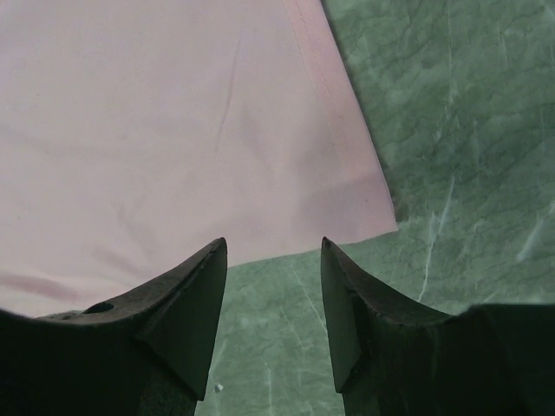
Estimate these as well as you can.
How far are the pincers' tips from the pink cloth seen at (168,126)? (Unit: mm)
Around 116mm
